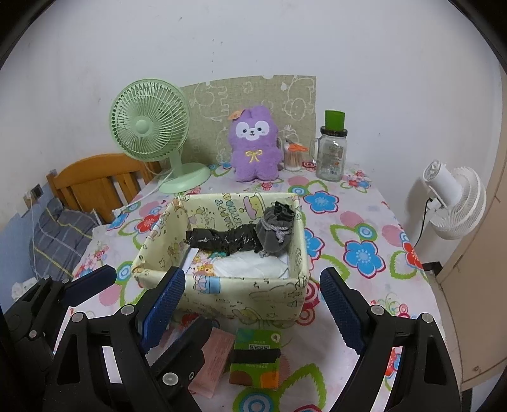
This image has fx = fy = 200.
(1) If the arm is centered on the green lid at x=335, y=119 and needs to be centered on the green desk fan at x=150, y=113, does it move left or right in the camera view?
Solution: left
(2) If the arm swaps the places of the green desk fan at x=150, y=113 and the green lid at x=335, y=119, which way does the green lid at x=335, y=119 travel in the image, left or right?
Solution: left
